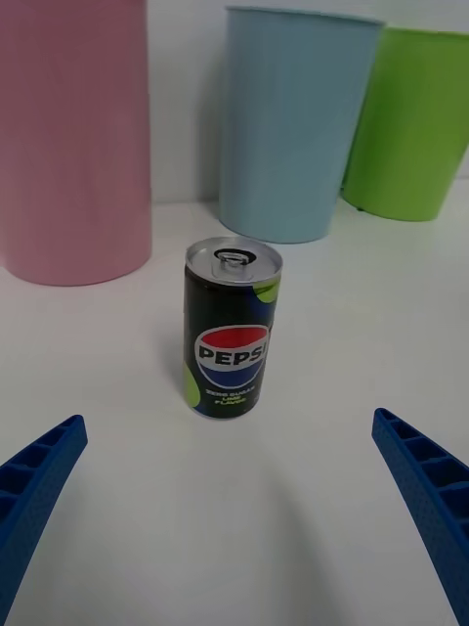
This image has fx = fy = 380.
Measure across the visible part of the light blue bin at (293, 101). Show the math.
Real size ≈ 14.3 cm
Edge pixels: (223, 122), (354, 131)
Size in pixels = √((354 - 223)² + (131 - 122)²) = 131 px
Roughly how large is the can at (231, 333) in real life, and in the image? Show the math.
Real size ≈ 11.1 cm
Edge pixels: (231, 418), (233, 238)
Size in pixels = √((233 - 231)² + (418 - 238)²) = 180 px
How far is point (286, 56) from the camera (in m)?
0.35
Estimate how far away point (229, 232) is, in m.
0.48
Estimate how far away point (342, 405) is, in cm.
25.7
